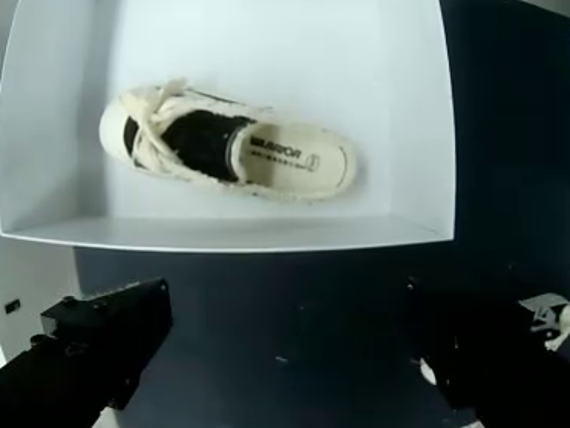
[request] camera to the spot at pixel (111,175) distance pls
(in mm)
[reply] 339 mm
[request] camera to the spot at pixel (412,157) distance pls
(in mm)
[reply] 275 mm
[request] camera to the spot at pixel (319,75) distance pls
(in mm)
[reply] 326 mm
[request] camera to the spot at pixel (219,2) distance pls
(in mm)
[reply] 312 mm
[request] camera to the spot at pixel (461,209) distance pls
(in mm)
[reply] 350 mm
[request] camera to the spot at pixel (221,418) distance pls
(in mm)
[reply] 384 mm
